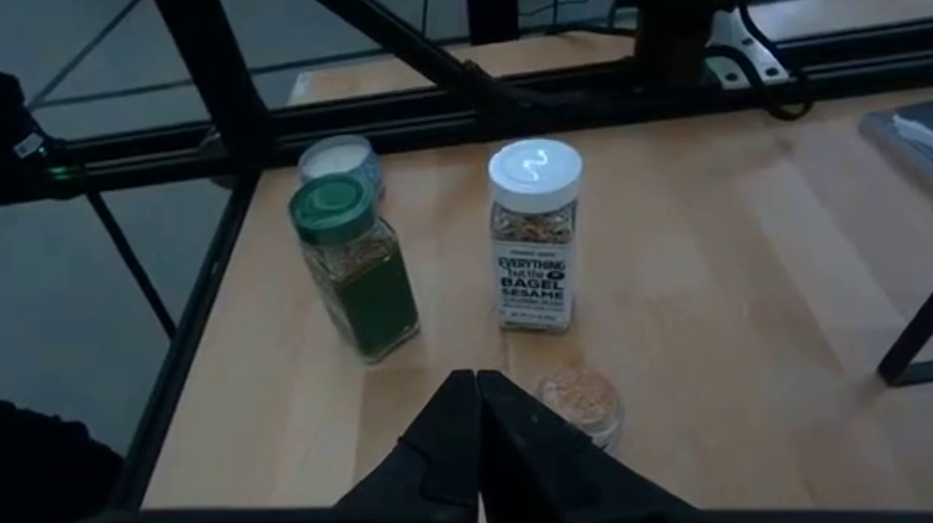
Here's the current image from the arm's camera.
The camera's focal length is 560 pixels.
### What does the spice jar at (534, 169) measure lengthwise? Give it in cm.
roughly 10.7 cm

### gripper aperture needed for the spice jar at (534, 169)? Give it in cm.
roughly 4.1 cm

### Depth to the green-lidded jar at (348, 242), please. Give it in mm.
roughly 274 mm

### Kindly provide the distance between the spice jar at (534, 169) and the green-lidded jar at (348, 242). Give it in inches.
roughly 3.8 in

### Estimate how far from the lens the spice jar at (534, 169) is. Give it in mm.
roughly 266 mm

